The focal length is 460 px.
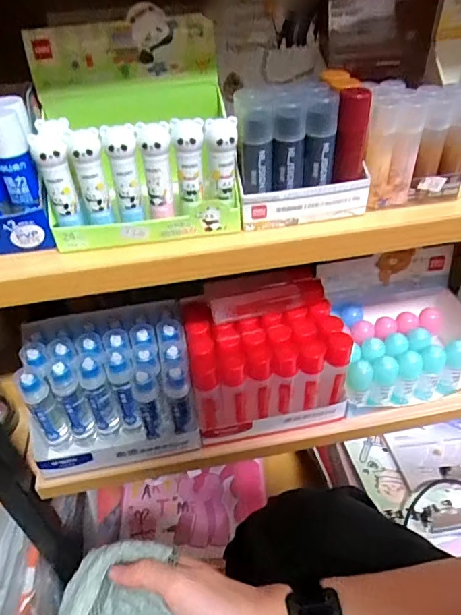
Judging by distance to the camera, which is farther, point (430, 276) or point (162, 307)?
point (430, 276)

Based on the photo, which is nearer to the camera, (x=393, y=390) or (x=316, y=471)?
(x=393, y=390)

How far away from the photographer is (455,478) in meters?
0.706

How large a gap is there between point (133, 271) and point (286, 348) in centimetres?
19.9

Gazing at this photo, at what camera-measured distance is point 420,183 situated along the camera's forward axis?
0.368 meters

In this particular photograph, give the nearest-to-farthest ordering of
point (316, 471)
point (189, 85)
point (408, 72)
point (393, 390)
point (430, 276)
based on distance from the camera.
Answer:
point (189, 85) → point (408, 72) → point (393, 390) → point (430, 276) → point (316, 471)

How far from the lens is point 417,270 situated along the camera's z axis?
1.933ft

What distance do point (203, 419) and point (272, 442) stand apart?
0.095 meters

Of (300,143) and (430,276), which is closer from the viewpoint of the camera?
(300,143)

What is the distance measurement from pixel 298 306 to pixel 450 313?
27.8cm

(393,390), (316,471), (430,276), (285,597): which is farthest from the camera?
(316,471)

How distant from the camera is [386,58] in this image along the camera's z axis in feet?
1.341

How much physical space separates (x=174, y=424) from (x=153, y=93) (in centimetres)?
32.8

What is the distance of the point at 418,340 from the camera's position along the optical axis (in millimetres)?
552

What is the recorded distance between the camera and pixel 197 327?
0.509 meters

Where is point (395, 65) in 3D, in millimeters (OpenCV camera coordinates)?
(154, -226, 429)

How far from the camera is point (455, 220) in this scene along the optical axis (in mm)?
369

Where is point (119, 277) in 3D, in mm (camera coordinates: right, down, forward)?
(-84, -23, 347)

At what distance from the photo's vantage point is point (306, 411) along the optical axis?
52.7 cm

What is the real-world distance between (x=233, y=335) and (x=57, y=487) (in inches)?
10.29

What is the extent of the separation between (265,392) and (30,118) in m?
0.335

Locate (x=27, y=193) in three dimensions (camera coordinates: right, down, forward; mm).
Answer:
(-147, -82, 331)

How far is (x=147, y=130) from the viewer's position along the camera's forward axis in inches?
12.47
